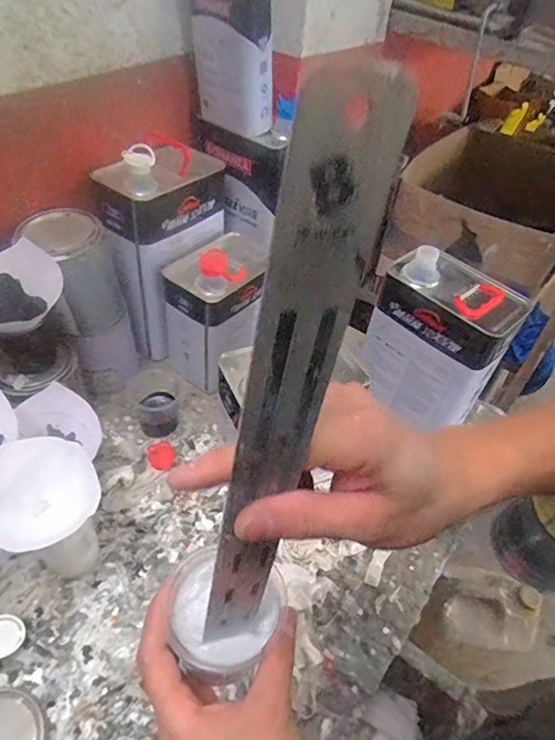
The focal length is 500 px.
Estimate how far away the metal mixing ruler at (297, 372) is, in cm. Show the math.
Edges: (379, 59), (203, 637)
Physical span ~ 24.1 cm
Span in pixels = sqrt((379 - 203)**2 + (637 - 59)**2) = 604 px
Distance from the camera = focal length * physical span / span in pixels = 500 * 24.1 / 604 = 20.0 cm
